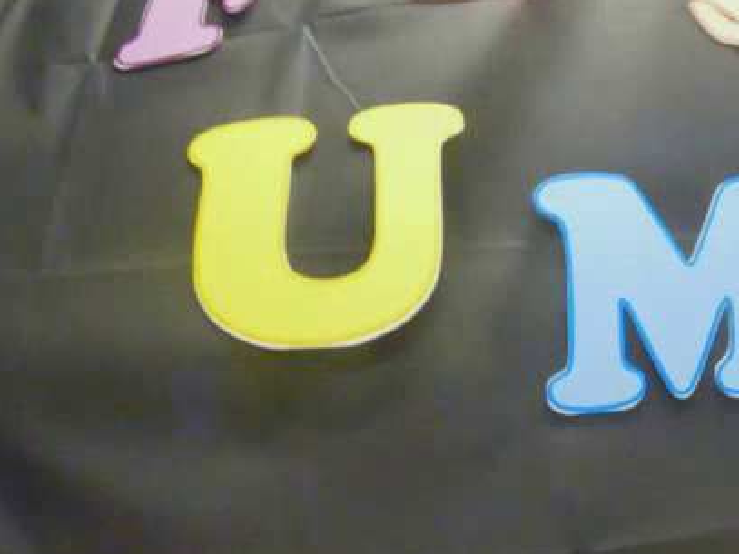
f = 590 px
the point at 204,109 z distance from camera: 31 in
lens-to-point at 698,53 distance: 28 in
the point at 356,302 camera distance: 26 in
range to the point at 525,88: 28 in
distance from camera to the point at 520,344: 25 in
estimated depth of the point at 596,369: 24 in
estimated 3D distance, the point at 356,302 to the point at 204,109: 16 in
